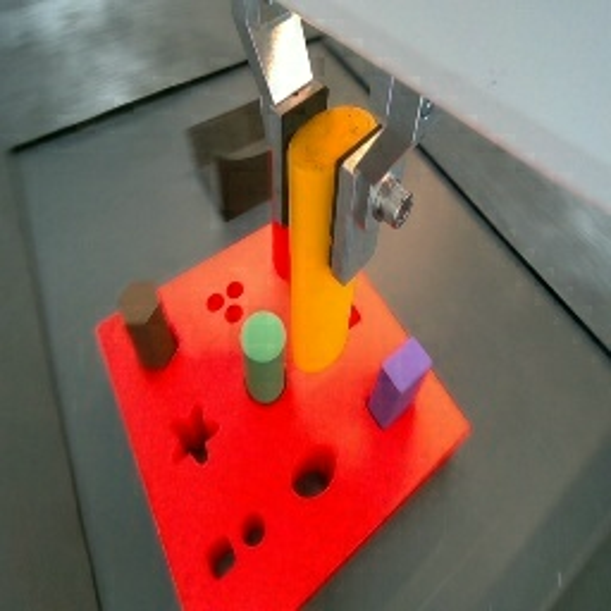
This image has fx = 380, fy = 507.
1. If I'm looking through this camera, how far away is the surface at x=371, y=397 in centimetres? A rough figure will do.
29 centimeters
2. Estimate how far from the lens the surface at x=399, y=566 is. [centimetres] A rough figure will do.
30 centimeters
3. how far away is the surface at x=540, y=519 from the camera in this shot
[centimetres] A rough figure will do.
32 centimeters
4. the depth at the surface at x=285, y=468 in centimetres? A rough figure will do.
28 centimeters
5. Would you say the surface at x=569, y=366 is behind the surface at x=144, y=399, depth-wise, from the camera's view?
Yes
6. What's the depth to the surface at x=430, y=158 in centimetres? A rough figure will do.
52 centimeters
